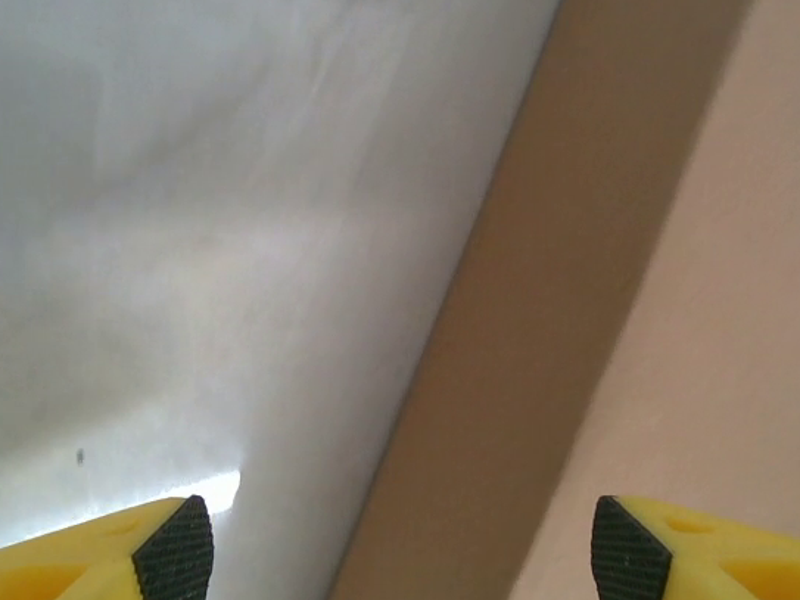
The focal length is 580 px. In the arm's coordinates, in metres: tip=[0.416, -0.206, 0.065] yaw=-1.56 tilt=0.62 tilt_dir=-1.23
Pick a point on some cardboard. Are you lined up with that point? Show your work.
Cardboard: pixel (700, 99)
Going straight down, the gripper lands at: (286, 425)
Offset right in the image ~ 0.061 m
Offset up in the image ~ 0.066 m
Image right, in the arm's axes = (cos(yaw), sin(yaw)) = (cos(-1.56), sin(-1.56)) = (0.011, -1.000)
Image up, in the arm's axes = (-sin(yaw), cos(yaw)) = (1.000, 0.011)
Move = offset right * image right + offset up * image up = 0.061 * (0.011, -1.000) + 0.066 * (1.000, 0.011) = (0.067, -0.060) m
New position = tip + move = (0.416, -0.206) + (0.067, -0.060) = (0.483, -0.266) m
Length of the move = sqrt(0.067**2 + (-0.060)**2) = 0.090 m
Lined up (within 0.02 m)? 0.090 >= 0.02, so no
